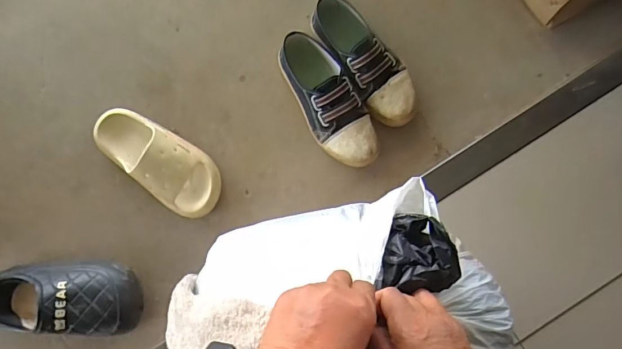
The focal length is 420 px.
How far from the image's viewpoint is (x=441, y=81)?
2.364ft

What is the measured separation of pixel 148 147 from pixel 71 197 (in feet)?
0.598

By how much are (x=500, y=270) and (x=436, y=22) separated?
1.385 feet

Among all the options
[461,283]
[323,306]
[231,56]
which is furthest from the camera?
[231,56]

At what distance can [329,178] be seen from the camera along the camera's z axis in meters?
0.704

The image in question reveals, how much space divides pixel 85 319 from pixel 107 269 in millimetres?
76

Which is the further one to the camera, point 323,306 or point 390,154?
point 390,154

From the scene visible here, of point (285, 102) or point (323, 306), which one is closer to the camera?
point (323, 306)

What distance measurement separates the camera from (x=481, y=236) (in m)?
0.650

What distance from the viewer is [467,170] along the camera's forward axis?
65.8cm

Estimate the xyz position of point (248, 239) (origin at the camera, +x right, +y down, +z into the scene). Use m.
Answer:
(-0.080, 0.084, 0.542)

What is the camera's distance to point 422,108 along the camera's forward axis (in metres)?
0.724

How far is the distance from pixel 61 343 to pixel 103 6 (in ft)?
1.875

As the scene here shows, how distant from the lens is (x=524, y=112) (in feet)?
2.203

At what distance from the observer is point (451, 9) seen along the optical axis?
719mm

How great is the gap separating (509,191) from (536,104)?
148 mm

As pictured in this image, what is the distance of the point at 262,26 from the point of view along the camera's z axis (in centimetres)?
73.3

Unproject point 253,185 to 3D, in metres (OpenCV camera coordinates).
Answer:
(-0.097, 0.019, 0.708)

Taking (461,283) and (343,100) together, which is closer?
(461,283)

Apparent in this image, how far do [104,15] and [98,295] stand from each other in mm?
472

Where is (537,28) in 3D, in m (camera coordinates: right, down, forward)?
(0.386, -0.249, 0.716)

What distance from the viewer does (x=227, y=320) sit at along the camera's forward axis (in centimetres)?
36.0

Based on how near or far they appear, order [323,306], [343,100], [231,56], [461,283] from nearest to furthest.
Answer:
[323,306], [461,283], [343,100], [231,56]
